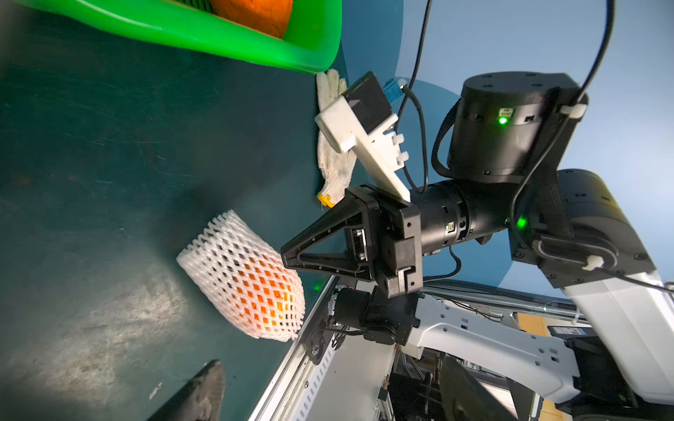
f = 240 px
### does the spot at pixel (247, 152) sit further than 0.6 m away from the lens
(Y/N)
N

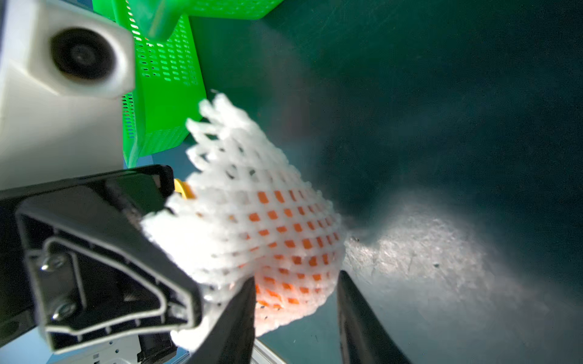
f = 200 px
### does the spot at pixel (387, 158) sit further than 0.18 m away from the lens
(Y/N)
N

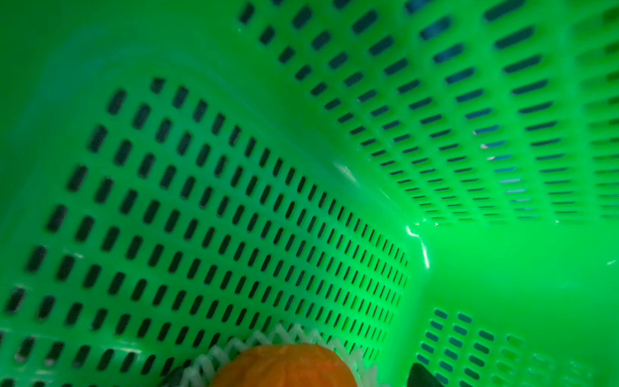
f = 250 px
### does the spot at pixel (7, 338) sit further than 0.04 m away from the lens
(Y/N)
Y

